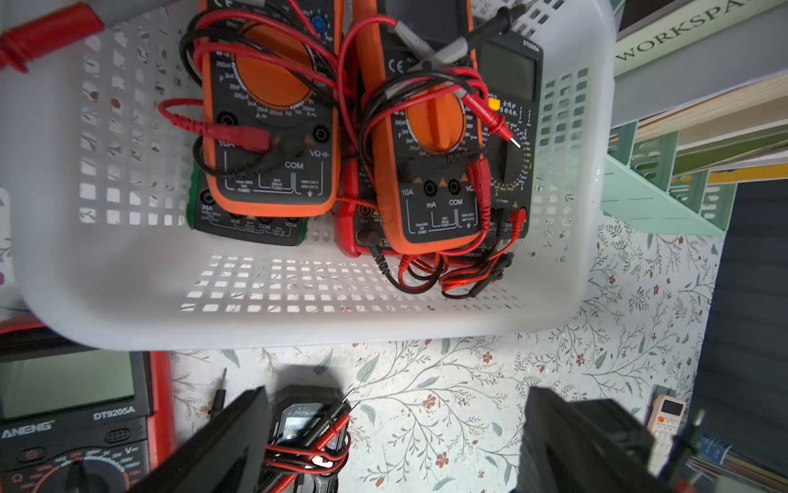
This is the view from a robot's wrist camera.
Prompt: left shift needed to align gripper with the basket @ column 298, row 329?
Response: yes

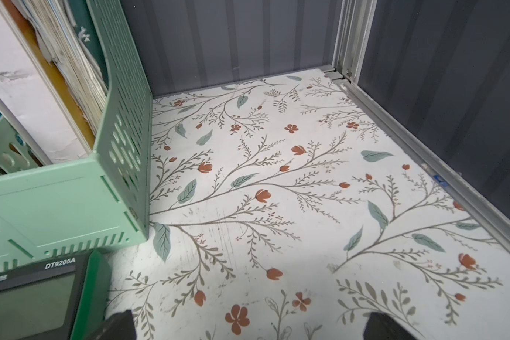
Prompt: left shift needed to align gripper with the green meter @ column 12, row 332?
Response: yes

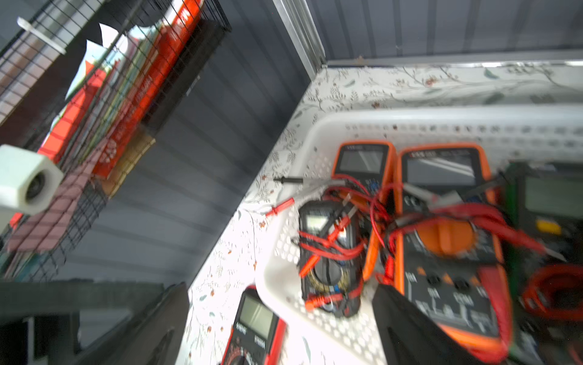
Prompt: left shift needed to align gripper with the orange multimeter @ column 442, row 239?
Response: no

